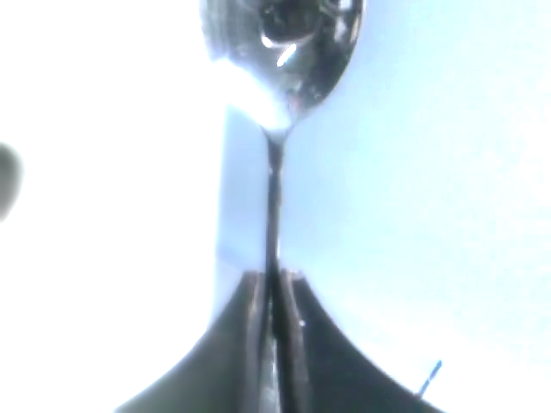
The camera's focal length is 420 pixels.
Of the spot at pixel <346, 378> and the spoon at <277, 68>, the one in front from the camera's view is the spot at pixel <346, 378>.
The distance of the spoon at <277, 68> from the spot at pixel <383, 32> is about twenty-five inches.
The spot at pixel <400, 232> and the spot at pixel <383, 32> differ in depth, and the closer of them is the spot at pixel <383, 32>.
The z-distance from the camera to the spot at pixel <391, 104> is twenty-eight inches.
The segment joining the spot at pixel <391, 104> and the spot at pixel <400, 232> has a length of ten inches.
